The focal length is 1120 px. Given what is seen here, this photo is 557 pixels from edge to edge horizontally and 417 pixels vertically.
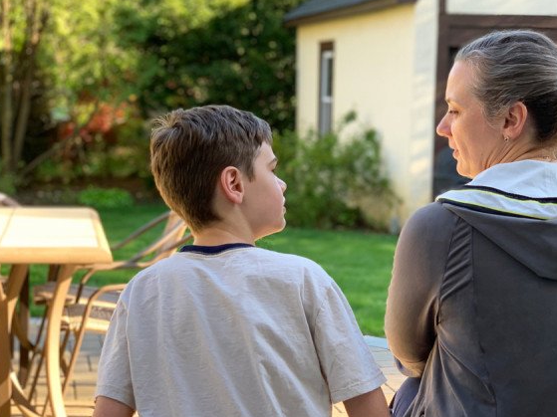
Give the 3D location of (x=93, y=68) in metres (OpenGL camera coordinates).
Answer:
(-2.54, 1.92, -15.48)

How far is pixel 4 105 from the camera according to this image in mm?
16071

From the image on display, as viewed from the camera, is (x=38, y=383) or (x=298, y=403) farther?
(x=38, y=383)

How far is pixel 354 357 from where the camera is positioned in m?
1.84

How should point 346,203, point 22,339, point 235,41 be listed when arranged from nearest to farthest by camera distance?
point 22,339
point 346,203
point 235,41

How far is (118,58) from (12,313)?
38.1ft

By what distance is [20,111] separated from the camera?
1629 cm

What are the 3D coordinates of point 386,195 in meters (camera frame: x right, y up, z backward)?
(1.27, 0.15, -13.21)

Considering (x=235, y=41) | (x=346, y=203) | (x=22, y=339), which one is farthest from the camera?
(x=235, y=41)

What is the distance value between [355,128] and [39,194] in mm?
5200

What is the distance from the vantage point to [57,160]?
56.5 ft

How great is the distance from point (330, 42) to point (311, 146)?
2.17 m

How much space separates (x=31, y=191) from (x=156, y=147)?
15.5 m

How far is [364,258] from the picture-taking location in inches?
392

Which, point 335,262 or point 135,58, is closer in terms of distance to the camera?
point 335,262

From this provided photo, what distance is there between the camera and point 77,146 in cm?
1747

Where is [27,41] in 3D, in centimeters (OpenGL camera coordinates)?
(-349, 233, -1574)

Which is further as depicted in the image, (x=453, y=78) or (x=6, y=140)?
(x=6, y=140)

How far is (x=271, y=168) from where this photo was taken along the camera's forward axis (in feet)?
6.32

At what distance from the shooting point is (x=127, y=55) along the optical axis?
1578 centimetres

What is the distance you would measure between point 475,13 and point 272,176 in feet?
36.6

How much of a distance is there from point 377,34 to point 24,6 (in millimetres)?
4959

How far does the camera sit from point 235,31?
16367 mm
